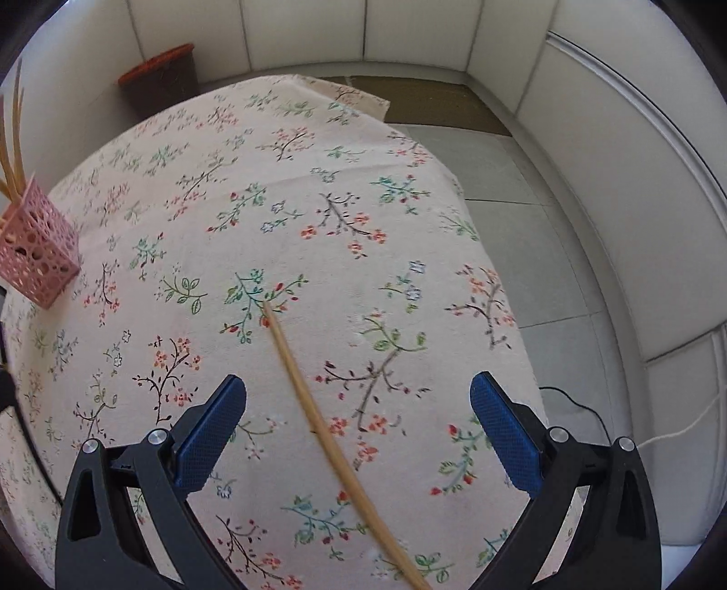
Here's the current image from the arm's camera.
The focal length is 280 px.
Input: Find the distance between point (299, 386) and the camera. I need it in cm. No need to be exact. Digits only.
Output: 13
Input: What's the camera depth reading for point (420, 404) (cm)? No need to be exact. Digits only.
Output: 14
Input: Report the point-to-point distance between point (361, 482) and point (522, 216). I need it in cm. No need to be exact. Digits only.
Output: 64
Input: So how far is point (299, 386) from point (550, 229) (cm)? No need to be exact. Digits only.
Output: 67
